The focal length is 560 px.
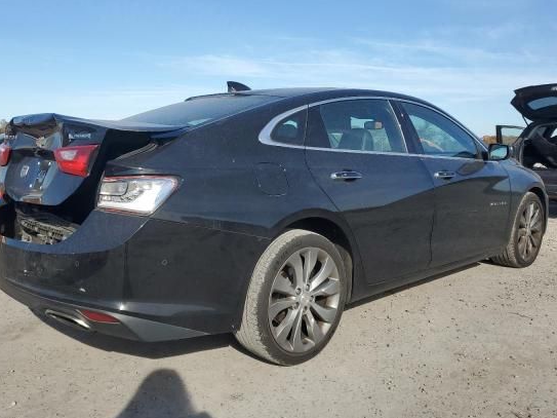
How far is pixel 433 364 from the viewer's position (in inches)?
130

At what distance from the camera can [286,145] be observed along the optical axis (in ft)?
10.5

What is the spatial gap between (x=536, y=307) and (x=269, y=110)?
2.65 m

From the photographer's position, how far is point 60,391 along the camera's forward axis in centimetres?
290

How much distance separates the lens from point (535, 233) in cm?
561

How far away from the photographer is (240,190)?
9.42 ft

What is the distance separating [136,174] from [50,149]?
0.66m

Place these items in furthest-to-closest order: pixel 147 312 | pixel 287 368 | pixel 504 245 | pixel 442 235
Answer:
pixel 504 245
pixel 442 235
pixel 287 368
pixel 147 312

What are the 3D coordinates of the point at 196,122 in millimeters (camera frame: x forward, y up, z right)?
(3048, 468, -446)

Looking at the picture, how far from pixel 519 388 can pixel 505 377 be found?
0.46ft

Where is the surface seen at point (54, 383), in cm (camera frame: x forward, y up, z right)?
(299, -94, -120)

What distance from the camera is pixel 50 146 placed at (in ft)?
9.83

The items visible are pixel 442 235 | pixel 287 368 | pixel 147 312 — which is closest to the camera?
pixel 147 312

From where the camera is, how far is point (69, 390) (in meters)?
2.91

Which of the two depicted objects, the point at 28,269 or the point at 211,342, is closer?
the point at 28,269

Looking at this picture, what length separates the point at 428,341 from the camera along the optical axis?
11.9 ft

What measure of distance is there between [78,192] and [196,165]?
61cm

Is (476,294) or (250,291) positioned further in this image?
(476,294)

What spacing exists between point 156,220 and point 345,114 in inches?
65.6

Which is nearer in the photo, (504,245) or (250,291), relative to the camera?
(250,291)

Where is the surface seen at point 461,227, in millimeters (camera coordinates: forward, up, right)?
(4413, -144, 1427)

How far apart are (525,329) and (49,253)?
3.09 m

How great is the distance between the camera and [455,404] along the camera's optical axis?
111 inches
